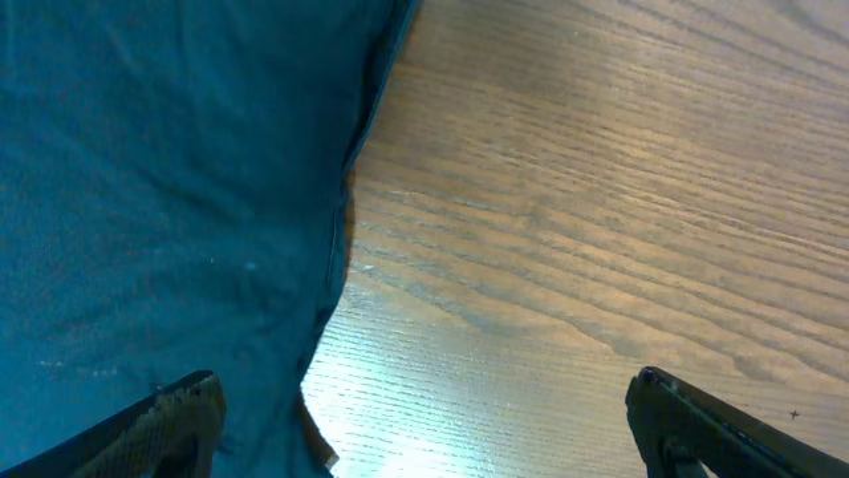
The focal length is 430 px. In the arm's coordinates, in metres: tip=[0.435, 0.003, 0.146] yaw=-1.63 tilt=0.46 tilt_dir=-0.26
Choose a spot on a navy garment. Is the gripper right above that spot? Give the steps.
Navy garment: at (187, 105)
Spot straight below the gripper: (398, 296)
Offset right in the image ≈ -0.089 m
Offset up in the image ≈ 0.087 m
Image right, in the arm's axes = (cos(yaw), sin(yaw)) = (cos(-1.63), sin(-1.63)) = (-0.059, -0.998)
Image up, in the arm's axes = (-sin(yaw), cos(yaw)) = (0.998, -0.059)
Move = offset right · image right + offset up · image up = -0.089 · (-0.059, -0.998) + 0.087 · (0.998, -0.059) = (0.092, 0.084) m
Goal = tip + move = (0.435, 0.003) + (0.092, 0.084) = (0.527, 0.087) m
Length of the move = √(0.092² + 0.084²) = 0.125 m
Lined up (within 0.02 m)? 0.125 ≥ 0.02, so no
